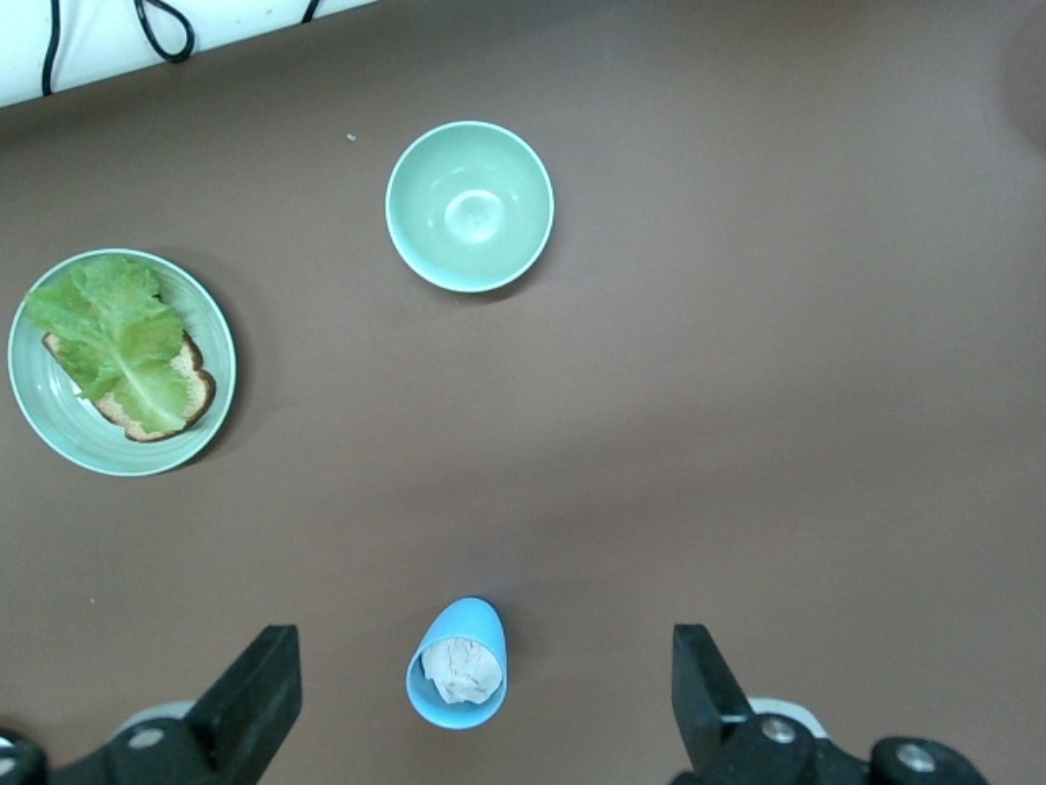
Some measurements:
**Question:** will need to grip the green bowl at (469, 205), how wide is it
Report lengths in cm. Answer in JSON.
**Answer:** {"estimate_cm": 13.6}

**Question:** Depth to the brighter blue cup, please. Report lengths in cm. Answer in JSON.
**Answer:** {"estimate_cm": 53.9}

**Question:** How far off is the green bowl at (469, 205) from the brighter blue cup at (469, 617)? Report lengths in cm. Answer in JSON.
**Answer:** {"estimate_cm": 35.3}

